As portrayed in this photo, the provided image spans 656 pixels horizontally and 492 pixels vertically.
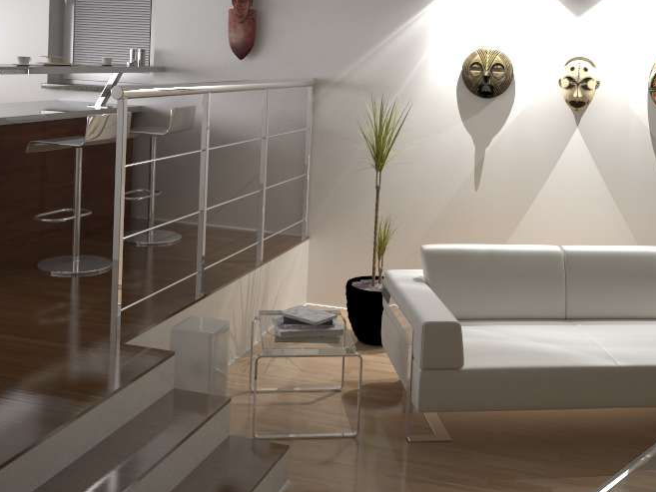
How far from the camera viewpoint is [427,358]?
374 cm

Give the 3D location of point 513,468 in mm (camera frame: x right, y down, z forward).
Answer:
(768, 904, 3756)

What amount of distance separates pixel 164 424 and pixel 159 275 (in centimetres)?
152

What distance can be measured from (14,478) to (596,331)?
2667 millimetres

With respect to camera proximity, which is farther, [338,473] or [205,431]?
[338,473]

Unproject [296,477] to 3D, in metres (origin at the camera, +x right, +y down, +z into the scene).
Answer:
(-0.12, 0.89, 3.63)

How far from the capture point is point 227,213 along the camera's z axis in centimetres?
600

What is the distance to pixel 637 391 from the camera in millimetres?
3886

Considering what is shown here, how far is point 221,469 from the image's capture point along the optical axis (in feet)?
11.0

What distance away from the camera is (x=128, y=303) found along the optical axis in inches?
167

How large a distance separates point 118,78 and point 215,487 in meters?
3.26

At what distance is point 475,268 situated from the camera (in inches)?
172

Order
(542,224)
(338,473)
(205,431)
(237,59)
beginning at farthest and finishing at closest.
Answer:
(237,59) → (542,224) → (338,473) → (205,431)

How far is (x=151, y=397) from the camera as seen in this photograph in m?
3.50

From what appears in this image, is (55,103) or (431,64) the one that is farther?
(55,103)

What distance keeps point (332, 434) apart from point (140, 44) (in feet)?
11.1

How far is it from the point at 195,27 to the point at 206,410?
3167mm

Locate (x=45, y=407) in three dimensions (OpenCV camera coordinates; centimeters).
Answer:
(-93, 52, 308)

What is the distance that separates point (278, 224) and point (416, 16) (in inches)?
65.3

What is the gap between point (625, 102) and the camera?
5.04 metres

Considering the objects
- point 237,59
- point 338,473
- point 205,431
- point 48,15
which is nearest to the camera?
point 205,431

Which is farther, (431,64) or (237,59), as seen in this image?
(237,59)

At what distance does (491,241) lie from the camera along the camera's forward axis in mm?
5468
